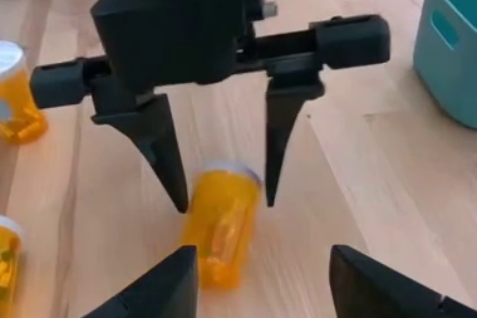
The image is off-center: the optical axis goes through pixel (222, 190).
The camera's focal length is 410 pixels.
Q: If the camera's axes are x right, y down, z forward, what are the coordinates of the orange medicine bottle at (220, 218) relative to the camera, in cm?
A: -0.3, 1.6, 23.3
